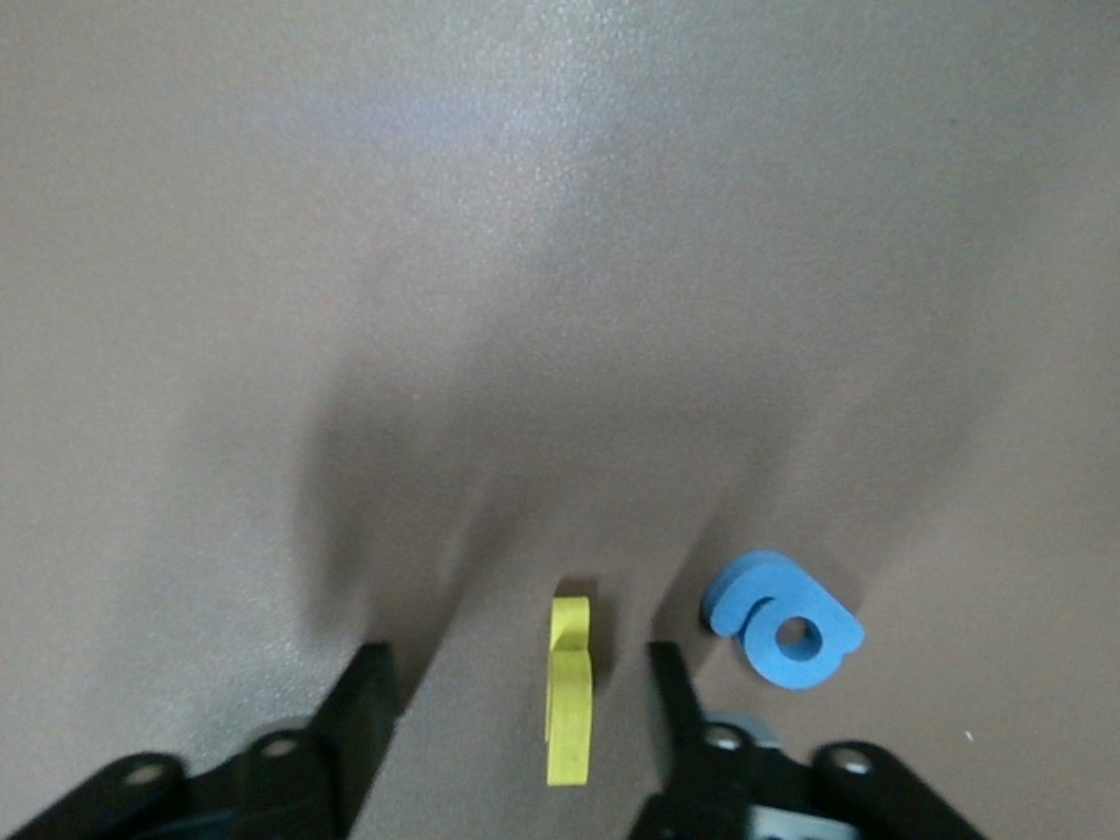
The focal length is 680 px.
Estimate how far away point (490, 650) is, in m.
0.155
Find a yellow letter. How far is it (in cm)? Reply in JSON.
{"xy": [571, 692], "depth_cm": 13.6}
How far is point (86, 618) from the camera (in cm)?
14.8
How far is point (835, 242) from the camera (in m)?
0.144
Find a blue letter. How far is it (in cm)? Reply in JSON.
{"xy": [781, 625], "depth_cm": 15.7}
